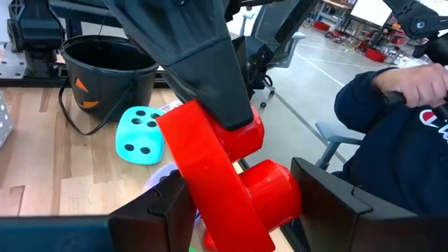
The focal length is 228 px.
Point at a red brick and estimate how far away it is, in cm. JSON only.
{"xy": [211, 175], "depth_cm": 8.2}
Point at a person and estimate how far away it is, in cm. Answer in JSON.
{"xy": [392, 132], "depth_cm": 53.7}
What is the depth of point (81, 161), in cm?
38.9
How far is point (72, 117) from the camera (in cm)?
46.7
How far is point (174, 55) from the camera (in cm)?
8.9
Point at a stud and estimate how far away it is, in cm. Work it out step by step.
Location: (280, 196)
Edges: (260, 162), (288, 220)
Size in the image = √((288 - 260)² + (220 - 162)²) = 64 px
True size ≈ 2.4 cm
Distance = focal length × true size / size in the image = 228 × 2.4 / 64 = 8.5 cm
